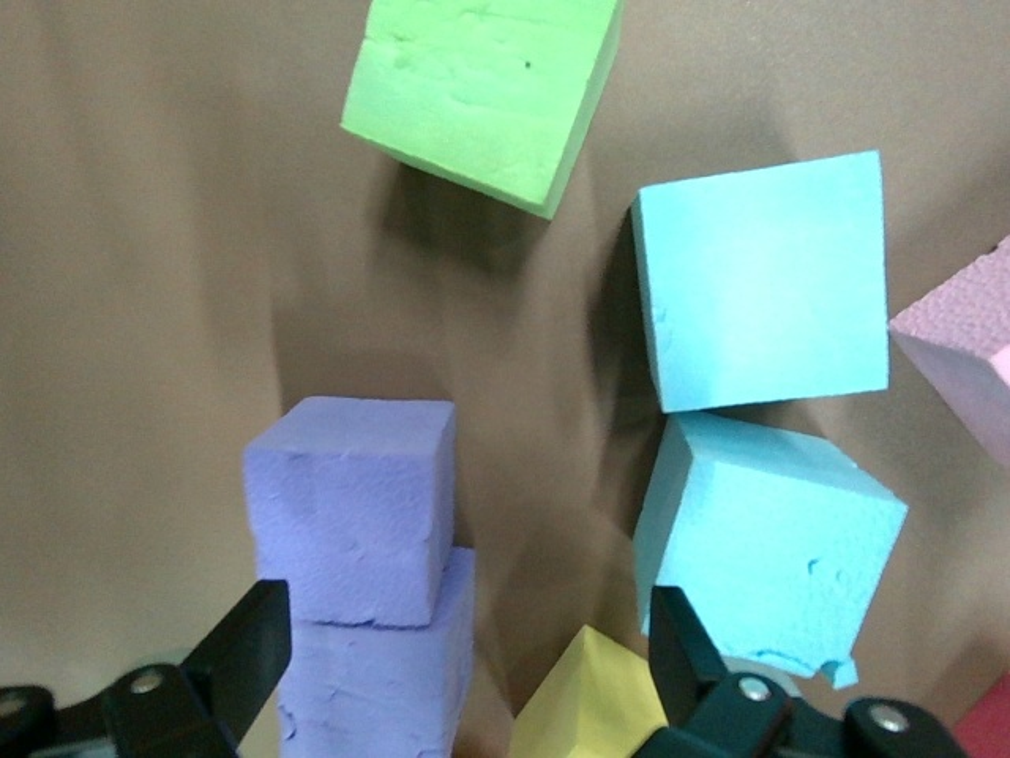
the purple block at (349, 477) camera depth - 0.184 m.
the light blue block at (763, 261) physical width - 0.061 m.
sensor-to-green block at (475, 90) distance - 0.158 m.
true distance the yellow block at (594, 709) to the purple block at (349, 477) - 0.117 m.
